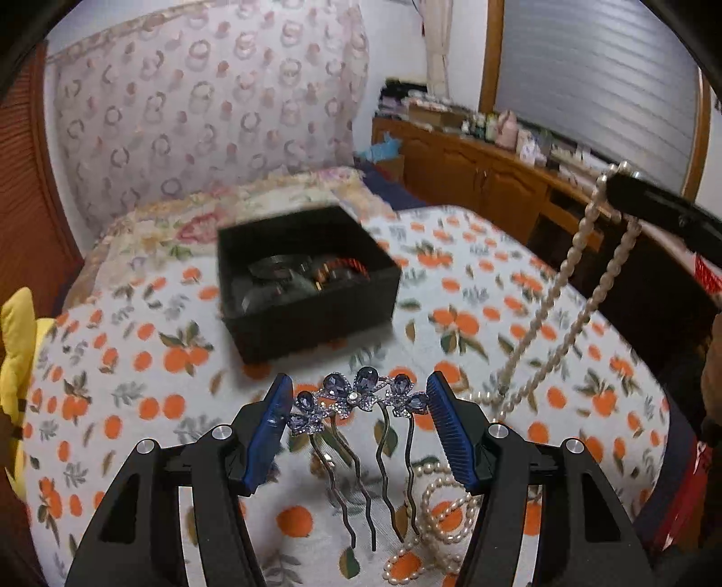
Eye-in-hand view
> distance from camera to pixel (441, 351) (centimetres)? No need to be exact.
22 cm from the camera.
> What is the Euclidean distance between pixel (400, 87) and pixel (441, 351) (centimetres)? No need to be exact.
approx 214 cm
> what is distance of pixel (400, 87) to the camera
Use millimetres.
Approximately 1562 mm.
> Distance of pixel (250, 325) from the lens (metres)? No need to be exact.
0.17 m, roughly.
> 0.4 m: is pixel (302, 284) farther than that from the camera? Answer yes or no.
No
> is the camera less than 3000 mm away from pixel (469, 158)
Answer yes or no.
Yes
